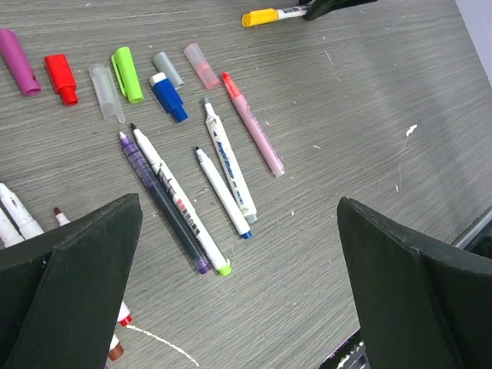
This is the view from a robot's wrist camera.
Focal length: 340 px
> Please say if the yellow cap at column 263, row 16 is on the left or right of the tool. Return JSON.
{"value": "right"}
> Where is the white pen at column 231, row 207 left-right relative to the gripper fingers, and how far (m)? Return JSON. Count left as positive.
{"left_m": 0.008}
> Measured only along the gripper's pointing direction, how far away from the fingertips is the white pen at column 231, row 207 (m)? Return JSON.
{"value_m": 0.064}
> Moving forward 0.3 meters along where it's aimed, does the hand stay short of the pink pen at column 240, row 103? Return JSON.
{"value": false}
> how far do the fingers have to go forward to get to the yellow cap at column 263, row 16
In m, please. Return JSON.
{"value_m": 0.237}
